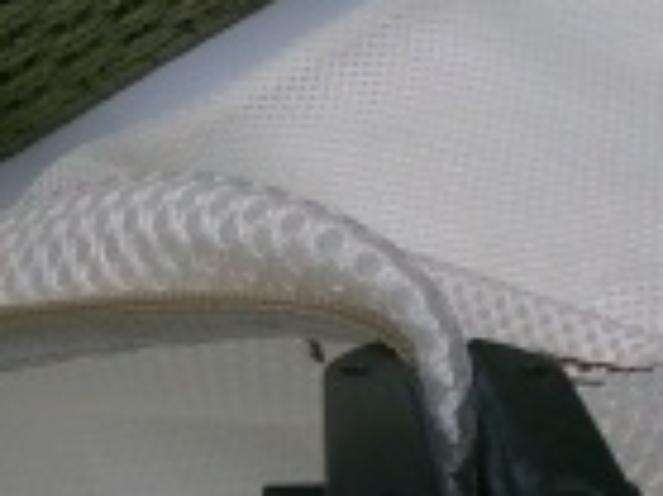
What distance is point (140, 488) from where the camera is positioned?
23.6cm

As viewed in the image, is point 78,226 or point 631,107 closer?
point 78,226

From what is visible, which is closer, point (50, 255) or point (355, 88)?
point (50, 255)

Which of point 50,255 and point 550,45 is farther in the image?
point 550,45

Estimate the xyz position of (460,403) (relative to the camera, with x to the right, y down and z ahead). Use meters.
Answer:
(0.013, 0.015, 0.101)

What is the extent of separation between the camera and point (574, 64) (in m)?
0.33

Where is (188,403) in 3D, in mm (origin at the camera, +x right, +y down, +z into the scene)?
(-34, 37, 242)

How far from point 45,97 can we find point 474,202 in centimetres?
15.7

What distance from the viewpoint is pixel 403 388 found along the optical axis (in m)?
0.10

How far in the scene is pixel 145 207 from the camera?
14.8cm

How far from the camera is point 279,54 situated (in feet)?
1.15

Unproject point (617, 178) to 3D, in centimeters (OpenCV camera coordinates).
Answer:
(8.1, -1.9, 29.4)

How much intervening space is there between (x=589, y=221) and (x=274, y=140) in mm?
101

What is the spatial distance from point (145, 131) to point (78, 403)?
0.383ft

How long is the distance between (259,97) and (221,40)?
0.209ft

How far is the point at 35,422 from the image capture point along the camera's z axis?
0.25 m

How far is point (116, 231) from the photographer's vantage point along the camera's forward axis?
0.15 m

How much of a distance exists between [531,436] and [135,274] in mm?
78

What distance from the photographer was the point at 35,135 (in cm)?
36.6

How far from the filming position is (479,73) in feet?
1.10

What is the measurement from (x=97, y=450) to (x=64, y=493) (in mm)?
12
